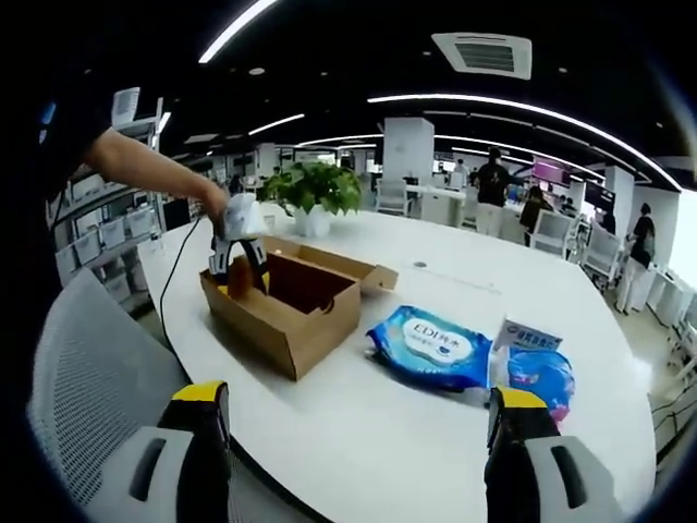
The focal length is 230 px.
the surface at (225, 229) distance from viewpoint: 12.5 inches
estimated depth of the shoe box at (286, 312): 16.8 inches
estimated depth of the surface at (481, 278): 22.7 inches
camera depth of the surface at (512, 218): 94.7 inches
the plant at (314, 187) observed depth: 29.8 inches
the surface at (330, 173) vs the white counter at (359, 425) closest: the white counter at (359, 425)
